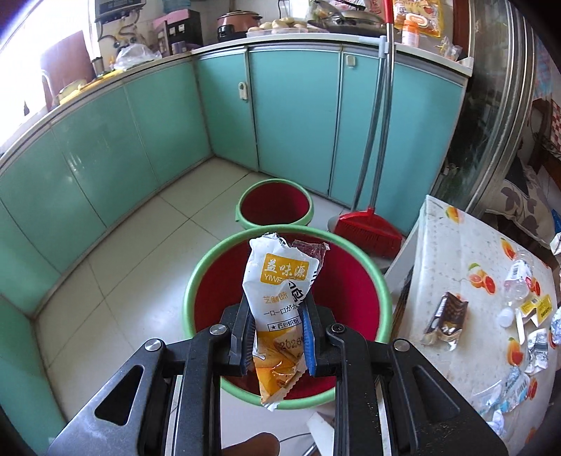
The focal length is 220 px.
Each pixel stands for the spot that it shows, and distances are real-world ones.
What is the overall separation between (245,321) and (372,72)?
0.773m

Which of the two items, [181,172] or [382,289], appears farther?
[181,172]

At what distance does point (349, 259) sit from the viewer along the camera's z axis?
288 millimetres

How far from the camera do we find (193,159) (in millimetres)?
1270

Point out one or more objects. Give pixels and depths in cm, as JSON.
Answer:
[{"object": "teal cabinets", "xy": [295, 105], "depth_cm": 78.0}, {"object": "red broom", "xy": [368, 228], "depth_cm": 72.9}, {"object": "brown carton", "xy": [445, 321], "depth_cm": 20.4}]

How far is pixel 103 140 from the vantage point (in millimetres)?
717

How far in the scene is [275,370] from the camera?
9.3 centimetres

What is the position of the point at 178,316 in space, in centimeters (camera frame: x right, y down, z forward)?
(-36.3, 31.5, 69.4)

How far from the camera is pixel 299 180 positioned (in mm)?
1057

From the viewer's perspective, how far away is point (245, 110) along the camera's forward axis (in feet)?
3.071

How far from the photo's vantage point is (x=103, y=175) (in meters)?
0.802

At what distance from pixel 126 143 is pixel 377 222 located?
3.973 feet

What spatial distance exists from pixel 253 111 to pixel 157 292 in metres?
0.916

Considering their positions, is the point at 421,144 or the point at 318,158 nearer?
the point at 421,144

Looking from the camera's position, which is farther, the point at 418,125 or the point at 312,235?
the point at 418,125

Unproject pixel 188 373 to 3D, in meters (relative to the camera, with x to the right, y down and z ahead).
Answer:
(-0.027, 0.044, 0.052)

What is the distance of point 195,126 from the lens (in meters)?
1.151

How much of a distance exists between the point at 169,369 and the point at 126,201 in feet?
4.099
